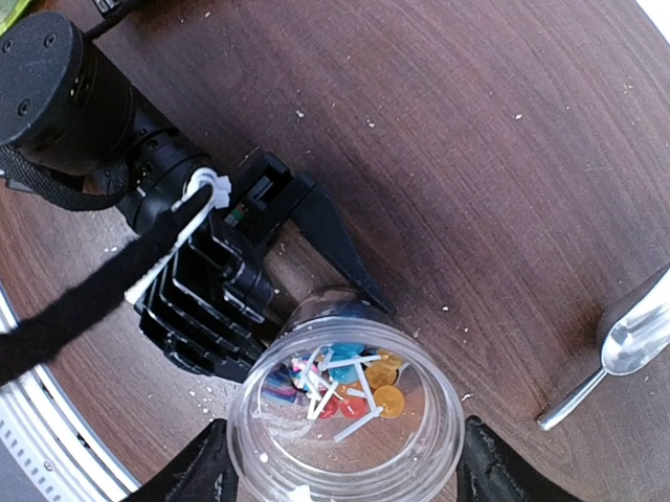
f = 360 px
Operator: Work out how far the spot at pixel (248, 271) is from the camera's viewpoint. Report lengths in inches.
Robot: Looks like 3.4 inches.
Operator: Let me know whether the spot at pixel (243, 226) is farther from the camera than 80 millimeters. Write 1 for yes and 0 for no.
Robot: 1
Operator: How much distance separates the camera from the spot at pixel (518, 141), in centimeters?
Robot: The spot at pixel (518, 141) sits about 22.9 centimeters away.
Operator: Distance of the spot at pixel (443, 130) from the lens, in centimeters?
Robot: It's roughly 22.7 centimeters from the lens.
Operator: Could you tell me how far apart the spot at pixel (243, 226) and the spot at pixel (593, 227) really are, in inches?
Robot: Roughly 10.0 inches in a straight line.
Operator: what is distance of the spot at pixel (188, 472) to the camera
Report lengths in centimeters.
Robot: Approximately 6.2 centimeters.
